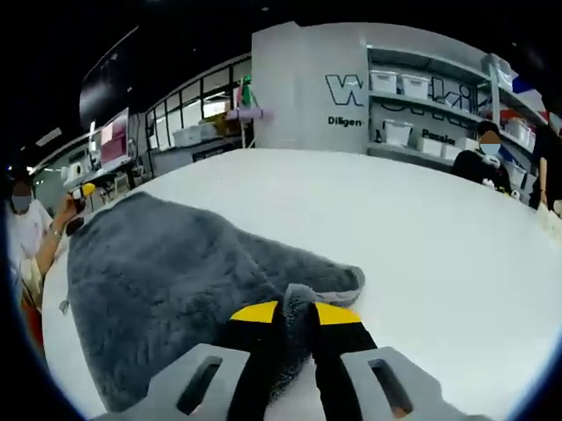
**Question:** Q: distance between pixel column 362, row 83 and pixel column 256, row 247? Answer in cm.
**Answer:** 261.9

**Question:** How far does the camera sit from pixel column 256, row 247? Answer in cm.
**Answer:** 19.9

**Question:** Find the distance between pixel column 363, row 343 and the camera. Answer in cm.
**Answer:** 6.4

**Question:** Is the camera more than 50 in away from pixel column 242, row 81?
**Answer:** yep

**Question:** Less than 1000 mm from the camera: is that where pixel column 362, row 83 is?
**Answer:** nope

